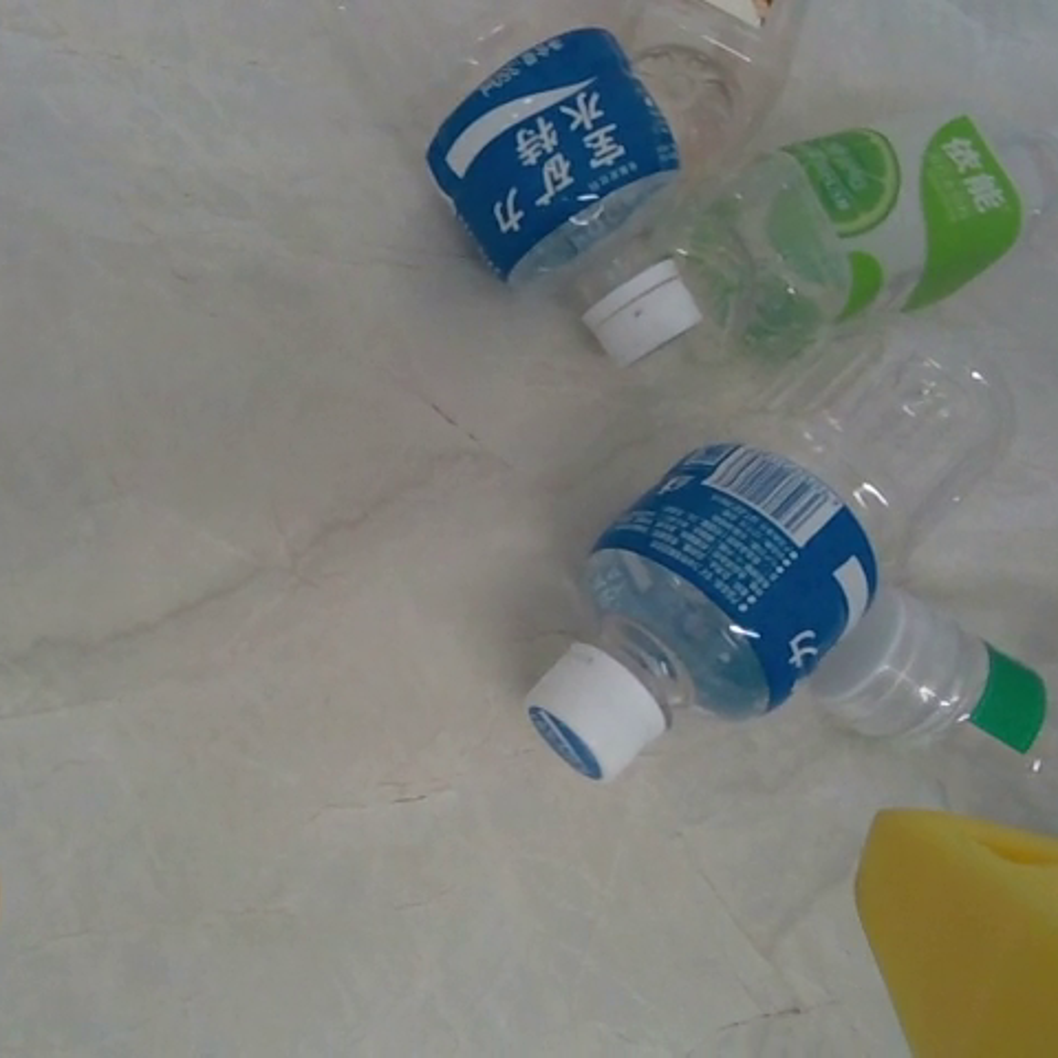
(1) Wider than 0.03m? I mean the blue-labelled bottle seen at (750,560).
Solution: yep
(2) Compute the depth of the blue-labelled bottle seen at (750,560) in camera coordinates. Tell me briefly.
Solution: Roughly 0.206m from the viewpoint.
